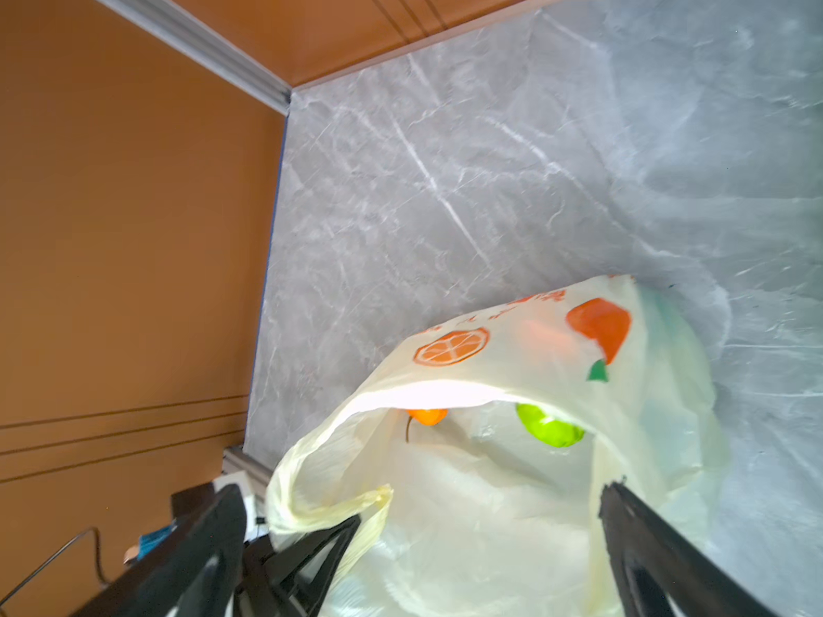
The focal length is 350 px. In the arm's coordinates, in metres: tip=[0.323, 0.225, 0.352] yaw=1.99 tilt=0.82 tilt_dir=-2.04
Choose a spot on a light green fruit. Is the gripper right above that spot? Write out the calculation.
Light green fruit: at (547, 434)
Going straight down, the gripper lands at: (599, 388)
Gap right in the picture: about -0.040 m
Gap up in the picture: about -0.037 m
Picture right, in the arm's axes = (cos(yaw), sin(yaw)) = (cos(1.99), sin(1.99)) = (-0.407, 0.913)
Picture up, in the arm's axes = (-sin(yaw), cos(yaw)) = (-0.913, -0.407)
Move = gap right * picture right + gap up * picture up = -0.040 * (-0.407, 0.913) + (-0.037) * (-0.913, -0.407) = (0.050, -0.021) m
Target = tip + move = (0.323, 0.225) + (0.050, -0.021) = (0.373, 0.204) m
Length of the move = sqrt(0.050^2 + (-0.021)^2) = 0.054 m
Lined up (within 0.02 m)? 0.054 >= 0.02, so no
